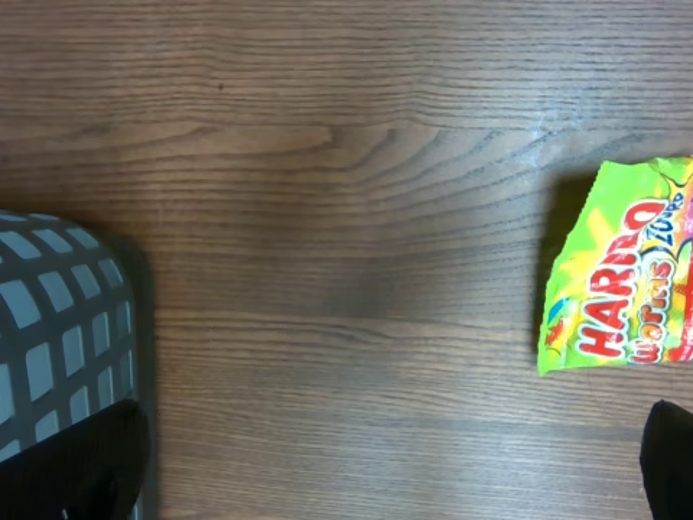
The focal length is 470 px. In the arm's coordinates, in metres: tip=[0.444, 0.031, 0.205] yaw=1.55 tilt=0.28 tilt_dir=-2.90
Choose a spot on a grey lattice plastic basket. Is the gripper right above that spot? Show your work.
Grey lattice plastic basket: at (29, 293)
Where the gripper would land: (411, 254)
Offset right in the picture ≈ -0.160 m
Offset up in the picture ≈ -0.001 m
Picture right, in the arm's axes = (cos(yaw), sin(yaw)) = (cos(1.55), sin(1.55)) = (0.021, 1.000)
Picture up, in the arm's axes = (-sin(yaw), cos(yaw)) = (-1.000, 0.021)
Move = offset right × picture right + offset up × picture up = -0.160 × (0.021, 1.000) + (-0.001) × (-1.000, 0.021) = (-0.002, -0.160) m
Goal = tip + move = (0.444, 0.031) + (-0.002, -0.160) = (0.442, -0.129) m
Distance to move = √((-0.002)² + (-0.160)²) = 0.160 m
Lined up (within 0.02 m)? 0.160 ≥ 0.02, so no
